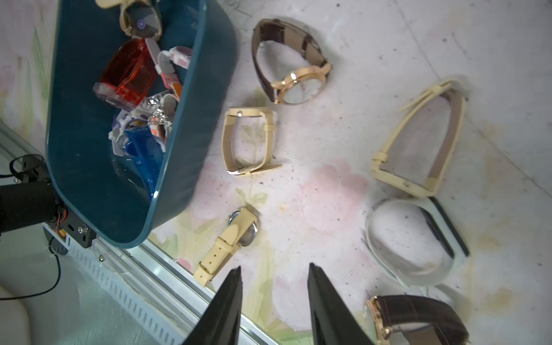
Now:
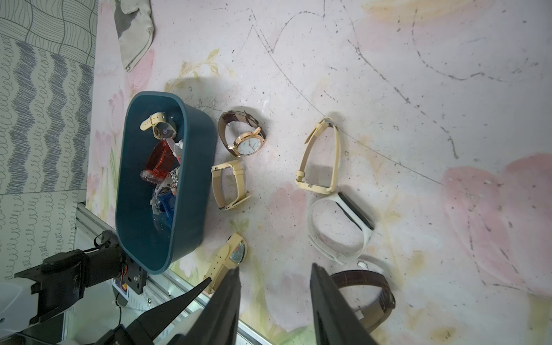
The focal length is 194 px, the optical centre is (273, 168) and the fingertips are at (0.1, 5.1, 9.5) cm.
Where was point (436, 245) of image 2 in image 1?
[535, 289]
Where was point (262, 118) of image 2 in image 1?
[327, 49]
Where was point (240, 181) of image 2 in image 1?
[270, 141]
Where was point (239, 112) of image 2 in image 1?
[294, 27]
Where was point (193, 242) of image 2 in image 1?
[179, 207]
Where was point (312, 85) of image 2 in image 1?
[434, 17]
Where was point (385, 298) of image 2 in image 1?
[451, 335]
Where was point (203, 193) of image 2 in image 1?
[204, 142]
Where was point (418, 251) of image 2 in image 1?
[506, 290]
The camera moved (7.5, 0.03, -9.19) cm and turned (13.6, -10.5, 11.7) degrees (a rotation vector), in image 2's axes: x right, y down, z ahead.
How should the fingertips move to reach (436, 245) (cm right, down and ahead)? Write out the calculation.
Match in image 1: (535, 289)
Lens distortion: small
Corrected for the turn = (535, 289) rotated by (-13.6, 10.5, -11.7) degrees = (804, 335)
Parallax in x = 804 - 436 = 368 px
Pixels from centre = 804 - 273 = 531 px
Depth = (focal length * move right - pixels from centre * move ahead) / parallax = (194 * 7.5 - 531 * (-9.19)) / 368 = (1455 - (-4879.89)) / 368 = 6334.89 / 368 = 17.2 cm
Right of the camera ~ 14.6 cm
Down from the camera ~ 6.4 cm
Offset = (right, down, depth) - fingertips = (14.6, 6.4, 17.2) - (0.1, 5.1, 9.5) = (14.5, 1.3, 7.7) cm
Between the fingers? no
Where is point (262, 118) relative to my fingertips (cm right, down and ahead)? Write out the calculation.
Match in image 1: (327, 49)
Lens distortion: small
Corrected for the turn = (327, 49) rotated by (-13.6, 10.5, -11.7) degrees = (339, 89)
Parallax in x = 339 - 262 = 77 px
Pixels from centre = 339 - 273 = 66 px
Depth = (focal length * move right - pixels from centre * move ahead) / parallax = (194 * 7.5 - 66 * (-9.19)) / 77 = (1455 - (-606.54)) / 77 = 2061.54 / 77 = 26.8 cm
Right of the camera ~ -1.5 cm
Down from the camera ~ -6.6 cm
Offset = (right, down, depth) - fingertips = (-1.5, -6.6, 26.8) - (0.1, 5.1, 9.5) = (-1.6, -11.7, 17.3) cm
Between the fingers? no
